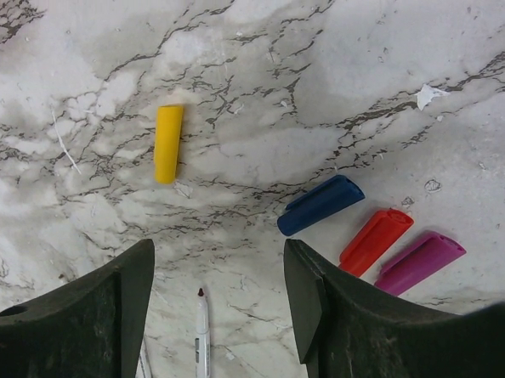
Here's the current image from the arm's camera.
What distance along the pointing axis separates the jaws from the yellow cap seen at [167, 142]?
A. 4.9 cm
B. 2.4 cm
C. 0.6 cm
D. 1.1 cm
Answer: A.
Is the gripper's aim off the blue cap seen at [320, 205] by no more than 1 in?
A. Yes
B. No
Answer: B.
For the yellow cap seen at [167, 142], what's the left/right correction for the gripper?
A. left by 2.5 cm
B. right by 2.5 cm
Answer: A.
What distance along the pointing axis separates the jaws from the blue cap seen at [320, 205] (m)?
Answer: 0.015 m
